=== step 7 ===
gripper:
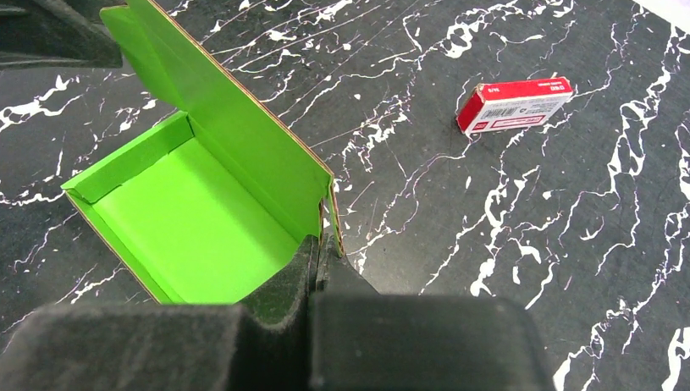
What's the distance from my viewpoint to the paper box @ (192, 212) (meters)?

~0.222 m.

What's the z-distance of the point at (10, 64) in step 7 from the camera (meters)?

~0.152 m.

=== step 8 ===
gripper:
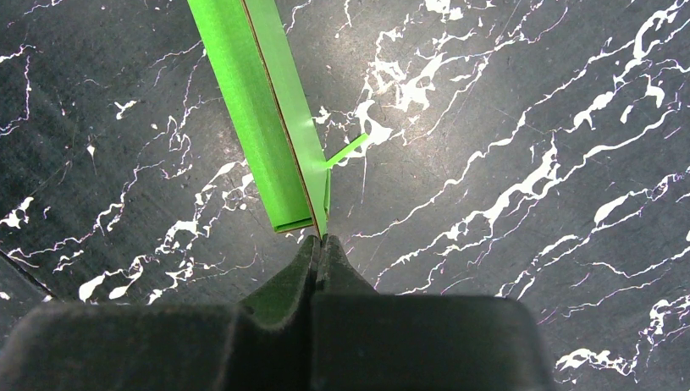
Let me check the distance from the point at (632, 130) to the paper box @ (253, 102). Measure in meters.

~0.243 m.

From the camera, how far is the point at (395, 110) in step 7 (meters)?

~0.276 m.

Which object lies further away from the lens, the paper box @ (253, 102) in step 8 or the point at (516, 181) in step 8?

The point at (516, 181) in step 8.

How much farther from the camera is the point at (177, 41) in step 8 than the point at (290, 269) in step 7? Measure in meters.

0.107 m.

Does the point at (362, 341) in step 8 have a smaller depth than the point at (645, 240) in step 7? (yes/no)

Yes.

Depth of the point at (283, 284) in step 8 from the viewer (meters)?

~0.090 m.

